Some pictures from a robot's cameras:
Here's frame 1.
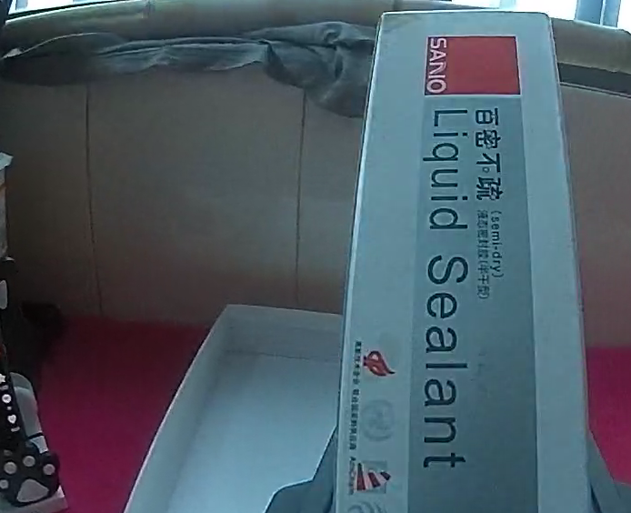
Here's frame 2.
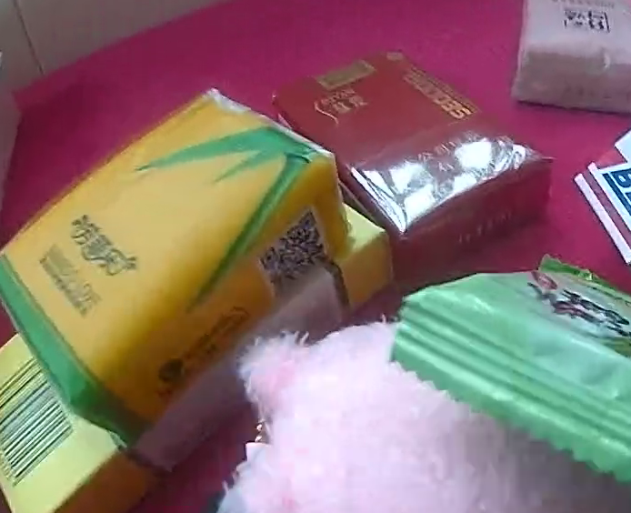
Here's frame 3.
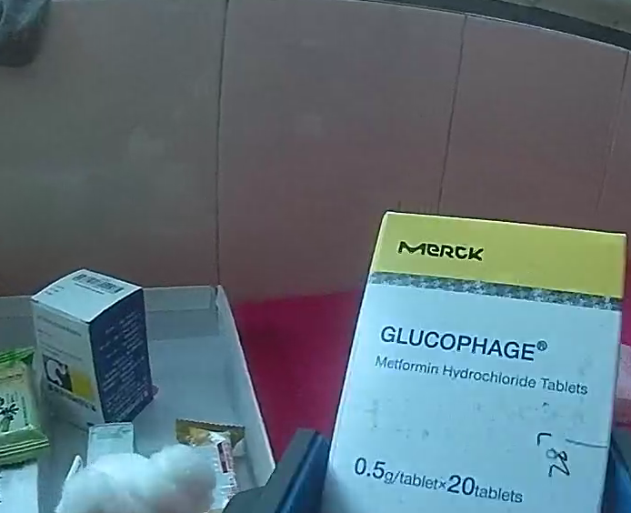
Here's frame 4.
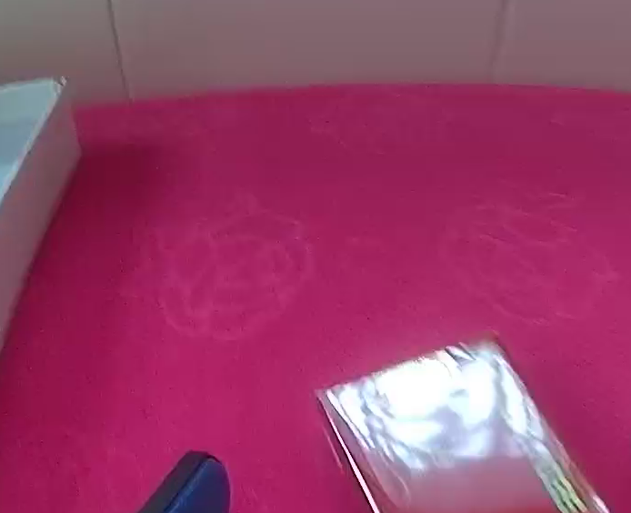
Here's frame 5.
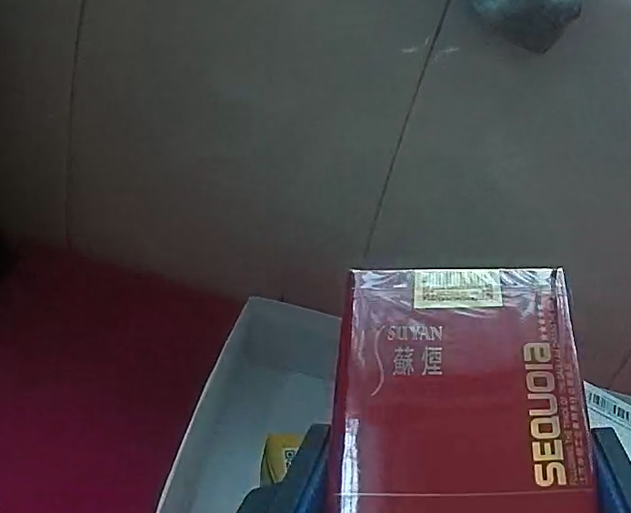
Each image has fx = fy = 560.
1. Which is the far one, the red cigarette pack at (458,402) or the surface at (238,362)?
The surface at (238,362).
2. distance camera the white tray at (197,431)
Approx. 231 mm.
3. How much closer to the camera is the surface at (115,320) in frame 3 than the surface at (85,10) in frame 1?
154 mm.
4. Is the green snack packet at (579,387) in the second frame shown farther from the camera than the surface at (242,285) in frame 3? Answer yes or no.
No.
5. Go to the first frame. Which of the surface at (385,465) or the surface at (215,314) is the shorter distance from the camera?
The surface at (385,465).
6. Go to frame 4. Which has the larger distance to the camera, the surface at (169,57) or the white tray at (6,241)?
The surface at (169,57).
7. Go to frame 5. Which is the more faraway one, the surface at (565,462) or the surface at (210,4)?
The surface at (210,4).
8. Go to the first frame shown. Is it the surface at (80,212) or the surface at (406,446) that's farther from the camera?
The surface at (80,212).
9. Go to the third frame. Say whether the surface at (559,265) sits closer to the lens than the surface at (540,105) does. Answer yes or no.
Yes.
